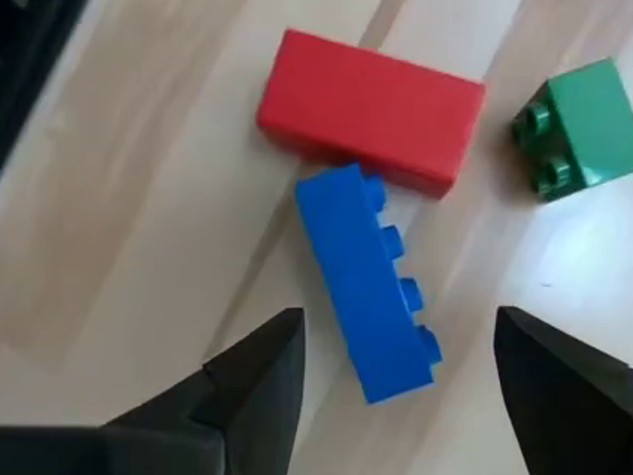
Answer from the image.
Right now, the green block is 0.076 meters from the gripper tips.
With the gripper as reference, the blue brick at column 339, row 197 sits to the left.
Ignoring sideways offset, the blue brick is ahead of the fingertips along the gripper's axis by 0.037 meters.
